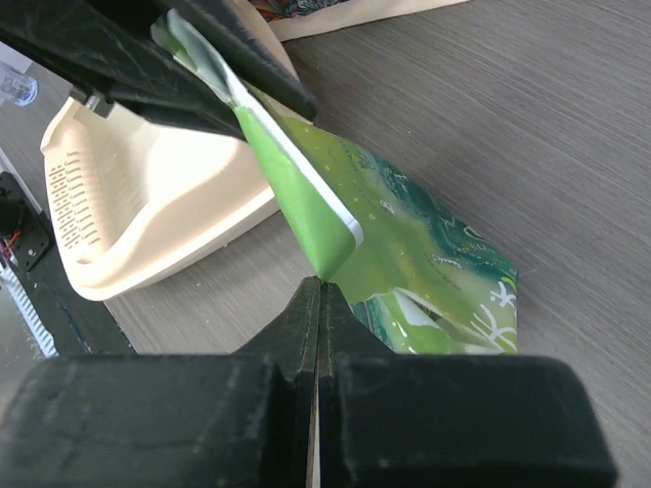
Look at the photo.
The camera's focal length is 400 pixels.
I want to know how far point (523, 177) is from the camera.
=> 15.5 inches
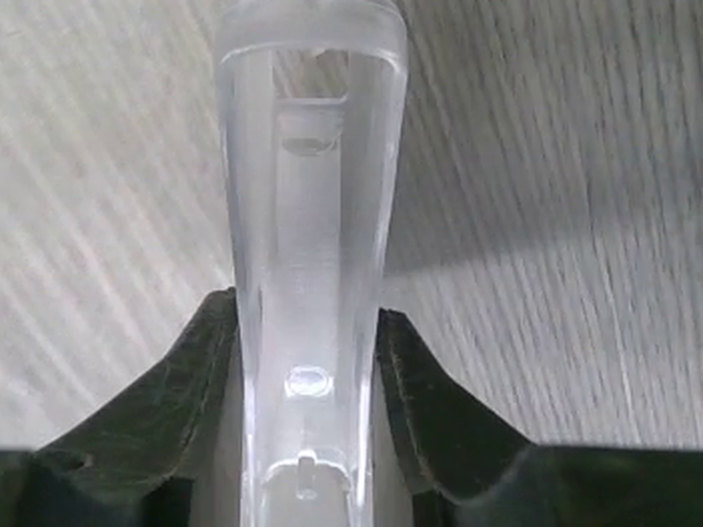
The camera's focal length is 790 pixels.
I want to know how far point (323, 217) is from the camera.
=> 5.7 inches
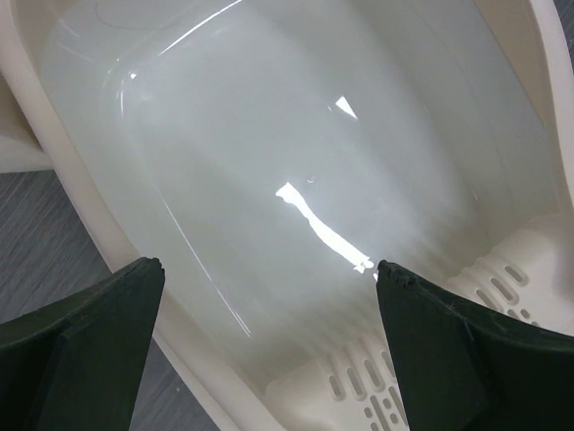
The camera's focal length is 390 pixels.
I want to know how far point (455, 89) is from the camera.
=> 11.6 inches
